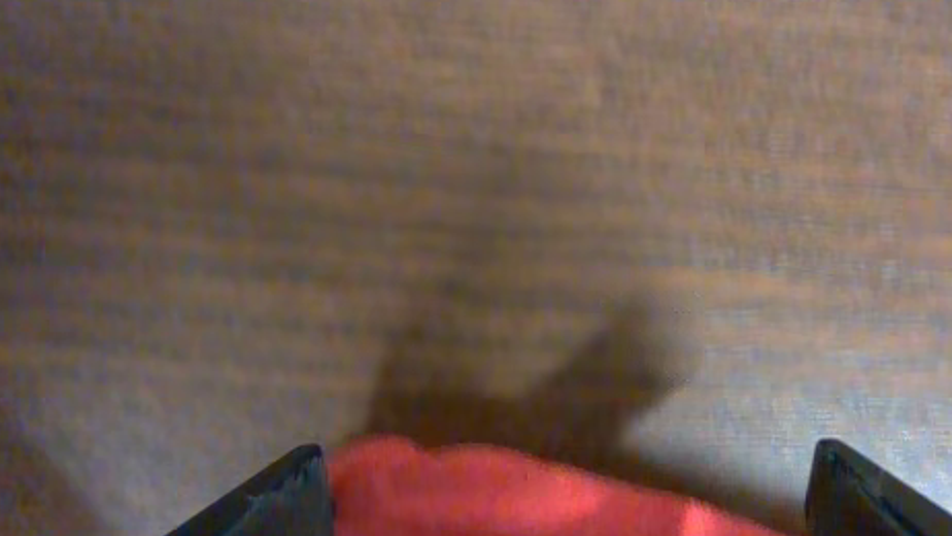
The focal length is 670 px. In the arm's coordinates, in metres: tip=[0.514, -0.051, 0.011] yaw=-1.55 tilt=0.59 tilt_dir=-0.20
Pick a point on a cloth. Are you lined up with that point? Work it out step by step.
Cloth: at (479, 528)
Where the gripper would land: (555, 456)
Gap right in the image ≈ -0.012 m
Gap up in the image ≈ -0.012 m
Image right, in the arm's axes = (cos(yaw), sin(yaw)) = (cos(-1.55), sin(-1.55)) = (0.021, -1.000)
Image up, in the arm's axes = (-sin(yaw), cos(yaw)) = (1.000, 0.021)
Move = gap right × image right + gap up × image up = -0.012 × (0.021, -1.000) + (-0.012) × (1.000, 0.021) = (-0.012, 0.012) m
Target = tip + move = (0.514, -0.051) + (-0.012, 0.012) = (0.502, -0.039) m
Length of the move = √((-0.012)² + 0.012²) = 0.017 m
Lined up (within 0.02 m)? 0.017 < 0.02, so yes
